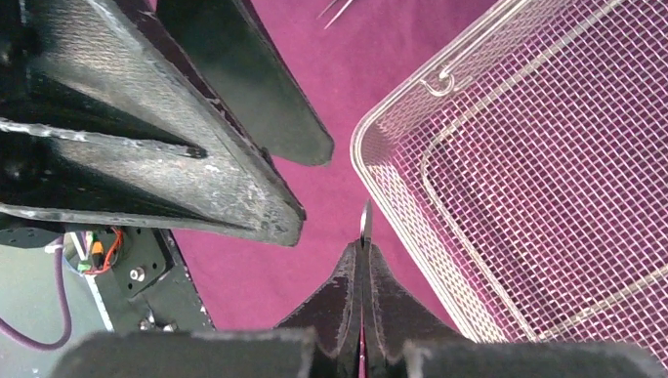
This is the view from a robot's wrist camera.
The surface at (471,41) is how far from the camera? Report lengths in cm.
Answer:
23.9 cm
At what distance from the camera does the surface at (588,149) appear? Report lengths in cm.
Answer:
26.4 cm
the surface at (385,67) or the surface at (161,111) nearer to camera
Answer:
the surface at (161,111)
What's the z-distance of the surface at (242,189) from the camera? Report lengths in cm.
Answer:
11.8 cm
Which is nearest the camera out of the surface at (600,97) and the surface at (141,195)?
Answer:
the surface at (141,195)
